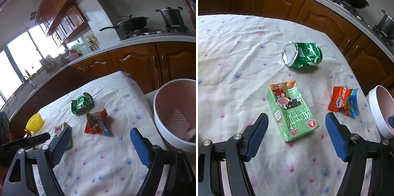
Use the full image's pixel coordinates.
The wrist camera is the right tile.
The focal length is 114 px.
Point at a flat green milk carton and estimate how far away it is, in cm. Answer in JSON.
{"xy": [292, 112], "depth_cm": 15.3}
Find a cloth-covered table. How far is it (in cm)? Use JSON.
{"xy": [231, 41], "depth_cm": 22.1}
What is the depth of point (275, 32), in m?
0.30
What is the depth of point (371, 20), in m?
0.85
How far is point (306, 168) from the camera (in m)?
0.14
